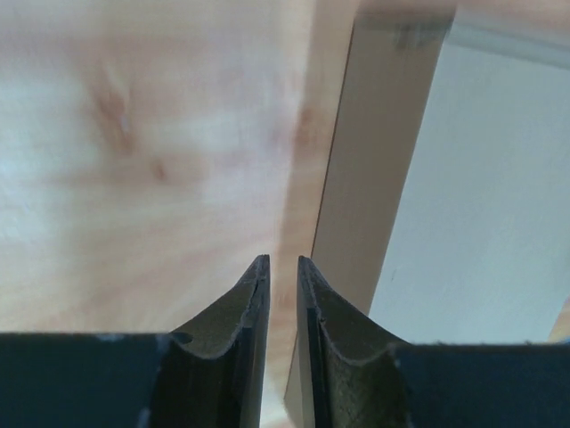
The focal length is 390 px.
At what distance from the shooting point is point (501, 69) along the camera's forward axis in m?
0.164

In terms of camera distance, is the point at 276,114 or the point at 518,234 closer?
the point at 276,114

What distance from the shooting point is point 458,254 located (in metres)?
0.201

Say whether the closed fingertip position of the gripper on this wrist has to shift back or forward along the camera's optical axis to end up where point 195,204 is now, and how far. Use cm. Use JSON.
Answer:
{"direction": "forward", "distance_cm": 4.4}

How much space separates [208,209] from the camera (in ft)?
0.647

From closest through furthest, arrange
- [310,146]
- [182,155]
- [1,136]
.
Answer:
[1,136] < [182,155] < [310,146]

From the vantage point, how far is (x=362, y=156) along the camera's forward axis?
0.190 metres

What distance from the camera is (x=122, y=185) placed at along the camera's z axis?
0.175 meters

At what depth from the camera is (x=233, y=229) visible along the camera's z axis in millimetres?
208

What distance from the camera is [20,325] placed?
18.2 centimetres

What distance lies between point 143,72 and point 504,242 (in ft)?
0.669

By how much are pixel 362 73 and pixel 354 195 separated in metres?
0.060

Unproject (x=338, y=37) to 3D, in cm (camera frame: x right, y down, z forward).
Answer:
(2.6, -8.6, 18.8)

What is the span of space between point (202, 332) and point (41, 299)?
14.4 centimetres

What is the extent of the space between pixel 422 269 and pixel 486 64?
9.8 centimetres

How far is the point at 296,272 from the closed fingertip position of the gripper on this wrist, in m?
0.092

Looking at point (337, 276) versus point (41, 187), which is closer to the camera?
point (41, 187)

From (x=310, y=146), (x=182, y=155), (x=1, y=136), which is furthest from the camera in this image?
(x=310, y=146)

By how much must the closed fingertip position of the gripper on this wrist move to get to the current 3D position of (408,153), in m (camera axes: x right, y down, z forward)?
(0.053, -0.045, 0.015)

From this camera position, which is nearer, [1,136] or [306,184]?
[1,136]

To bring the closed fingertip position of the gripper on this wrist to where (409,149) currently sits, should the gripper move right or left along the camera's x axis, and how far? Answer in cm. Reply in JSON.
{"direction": "right", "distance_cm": 5.3}

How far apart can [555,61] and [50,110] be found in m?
0.222

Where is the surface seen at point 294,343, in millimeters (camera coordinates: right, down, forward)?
(6, 90, 266)

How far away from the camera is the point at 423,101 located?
0.508 feet

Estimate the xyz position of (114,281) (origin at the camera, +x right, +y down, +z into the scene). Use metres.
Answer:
(-0.086, 0.034, 0.192)

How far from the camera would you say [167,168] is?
0.181 m

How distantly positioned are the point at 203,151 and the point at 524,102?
0.496 ft
